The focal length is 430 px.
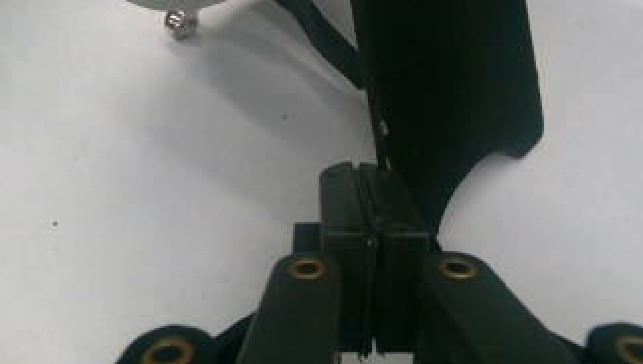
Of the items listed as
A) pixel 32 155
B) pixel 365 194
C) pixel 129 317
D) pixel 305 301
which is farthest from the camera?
pixel 32 155

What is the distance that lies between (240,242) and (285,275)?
57mm

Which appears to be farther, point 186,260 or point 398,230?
point 186,260

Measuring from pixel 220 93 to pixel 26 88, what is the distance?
0.07 m

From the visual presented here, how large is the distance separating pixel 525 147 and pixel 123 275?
0.13 meters

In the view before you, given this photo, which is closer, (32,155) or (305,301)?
(305,301)

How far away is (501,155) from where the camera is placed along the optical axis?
0.14 m

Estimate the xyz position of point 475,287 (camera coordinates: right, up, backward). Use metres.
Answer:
(0.023, -0.016, -0.064)

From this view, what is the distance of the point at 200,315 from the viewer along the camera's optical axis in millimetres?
112

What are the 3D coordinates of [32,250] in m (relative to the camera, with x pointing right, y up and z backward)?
(-0.081, -0.019, -0.121)

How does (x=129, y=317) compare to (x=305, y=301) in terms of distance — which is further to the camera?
(x=129, y=317)

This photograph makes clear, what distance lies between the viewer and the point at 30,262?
4.68 inches

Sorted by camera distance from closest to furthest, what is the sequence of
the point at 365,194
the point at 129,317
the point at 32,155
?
1. the point at 365,194
2. the point at 129,317
3. the point at 32,155

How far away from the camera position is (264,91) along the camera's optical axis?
149mm

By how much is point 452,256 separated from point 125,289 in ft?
0.29

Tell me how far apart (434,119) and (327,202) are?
48mm

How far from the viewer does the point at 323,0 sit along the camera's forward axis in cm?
17.4

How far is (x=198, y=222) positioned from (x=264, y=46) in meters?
0.07

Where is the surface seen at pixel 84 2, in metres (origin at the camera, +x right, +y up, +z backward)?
(-0.098, 0.074, -0.174)

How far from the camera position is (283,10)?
171mm

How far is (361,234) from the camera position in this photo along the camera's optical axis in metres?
0.07

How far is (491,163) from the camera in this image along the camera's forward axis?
135 mm

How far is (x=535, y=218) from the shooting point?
126mm
